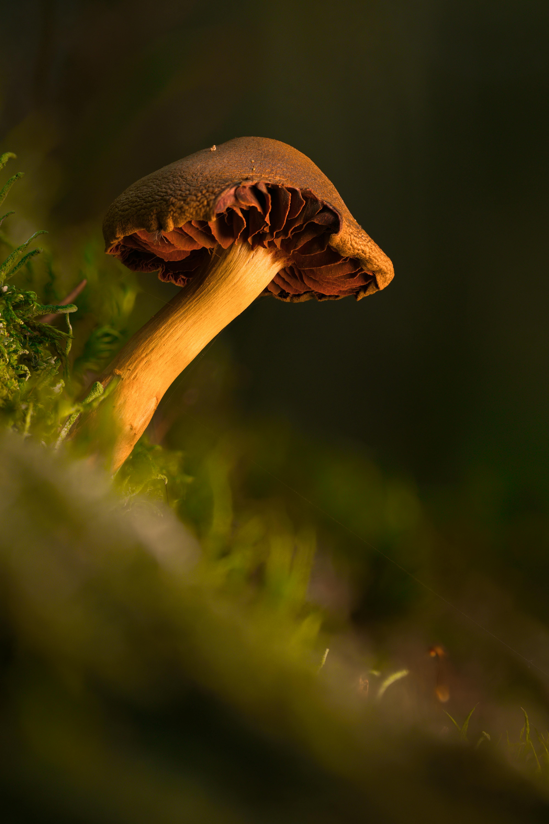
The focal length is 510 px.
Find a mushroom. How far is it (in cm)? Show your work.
Pixel: (225, 259)
Edges: (77, 424), (319, 170)
Size in pixels = √((319 − 77)² + (424 − 170)²) = 351 px
Physical size ≈ 4.6 cm
Depth = focal length × physical size / size in pixels = 510 × 4.6 / 351 = 6.7 cm
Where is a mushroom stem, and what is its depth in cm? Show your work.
Pixel: (174, 344)
Edges: (88, 446), (258, 247)
Size in pixels = √((258 − 88)² + (446 − 247)²) = 262 px
Physical size ≈ 3.6 cm
Depth = focal length × physical size / size in pixels = 510 × 3.6 / 262 = 7.0 cm
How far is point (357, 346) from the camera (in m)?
0.088
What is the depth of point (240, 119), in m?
0.092
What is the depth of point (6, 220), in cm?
7.3
